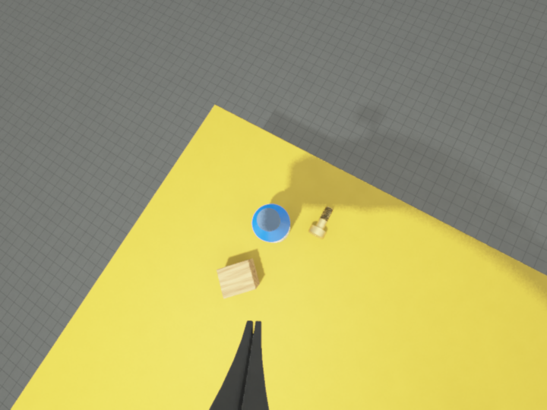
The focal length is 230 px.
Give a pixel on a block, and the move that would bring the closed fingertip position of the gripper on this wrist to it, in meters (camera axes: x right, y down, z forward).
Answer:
[238, 278], offset (-0.048, 0.059, 0.255)

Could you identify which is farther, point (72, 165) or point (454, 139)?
point (72, 165)

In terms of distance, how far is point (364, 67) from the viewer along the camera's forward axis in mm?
1379

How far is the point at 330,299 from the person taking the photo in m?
0.394

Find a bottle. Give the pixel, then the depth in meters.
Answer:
[270,223], 0.289 meters

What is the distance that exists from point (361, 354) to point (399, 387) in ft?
0.242

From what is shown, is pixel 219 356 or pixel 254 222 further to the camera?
pixel 219 356

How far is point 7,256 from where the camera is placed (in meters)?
1.321

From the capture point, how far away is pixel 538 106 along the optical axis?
1262 millimetres

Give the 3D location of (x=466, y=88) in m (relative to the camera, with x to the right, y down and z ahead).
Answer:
(1.118, -0.677, 1.310)

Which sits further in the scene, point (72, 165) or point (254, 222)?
point (72, 165)

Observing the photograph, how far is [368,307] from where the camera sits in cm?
38.7

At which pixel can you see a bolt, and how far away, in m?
[321, 224], 0.395 m

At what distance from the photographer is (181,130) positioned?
1.388 meters

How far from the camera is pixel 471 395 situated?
1.165ft

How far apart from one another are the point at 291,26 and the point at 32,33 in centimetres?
183.7

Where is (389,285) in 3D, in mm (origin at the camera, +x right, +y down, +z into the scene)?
(201, 140, 391)

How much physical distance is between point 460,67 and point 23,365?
296.8cm

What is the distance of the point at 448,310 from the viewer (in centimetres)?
37.8

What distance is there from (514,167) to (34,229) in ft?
8.988
